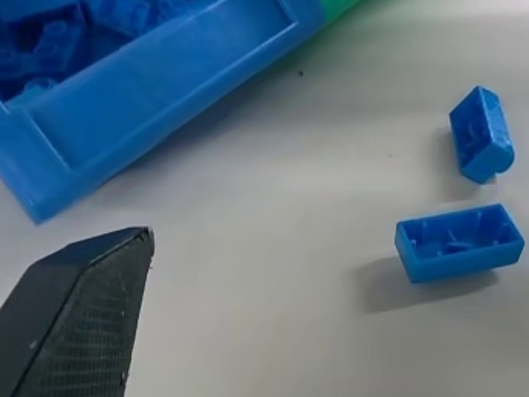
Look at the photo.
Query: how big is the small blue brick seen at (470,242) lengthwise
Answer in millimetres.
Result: 34 millimetres end to end.
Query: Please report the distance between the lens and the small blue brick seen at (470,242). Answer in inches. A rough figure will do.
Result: I'd estimate 7 inches.
